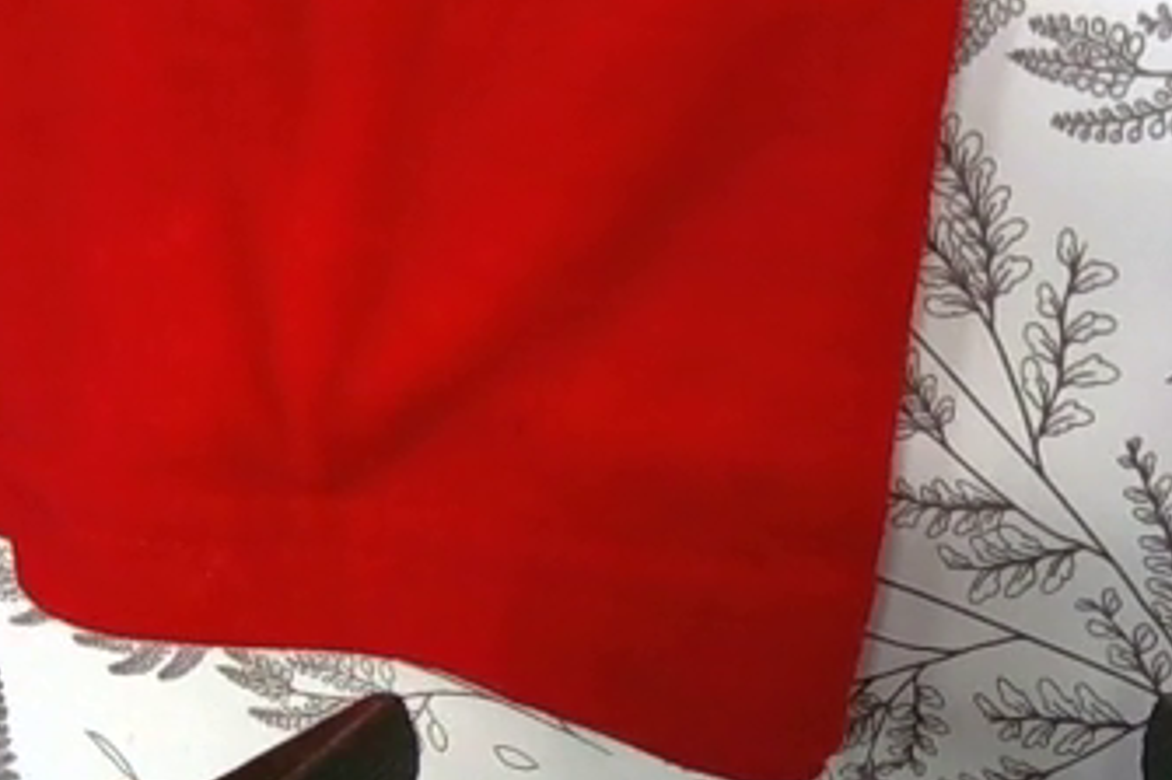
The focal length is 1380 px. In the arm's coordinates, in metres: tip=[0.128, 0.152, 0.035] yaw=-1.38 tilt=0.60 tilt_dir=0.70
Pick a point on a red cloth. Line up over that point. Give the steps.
Red cloth: pixel (302, 166)
Spot straight below the gripper: (835, 646)
Gap right in the image: about -0.066 m
Gap up in the image: about 0.055 m
Image right, in the arm's axes = (cos(yaw), sin(yaw)) = (cos(-1.38), sin(-1.38)) = (0.190, -0.982)
Image up, in the arm's axes = (-sin(yaw), cos(yaw)) = (0.982, 0.190)
Move = gap right * image right + gap up * image up = -0.066 * (0.190, -0.982) + 0.055 * (0.982, 0.190) = (0.041, 0.075) m
Target = tip + move = (0.128, 0.152) + (0.041, 0.075) = (0.169, 0.227) m
Distance to move = sqrt(0.041^2 + 0.075^2) = 0.085 m
Lined up before the move (within 0.02 m)? 0.085 >= 0.02, so no
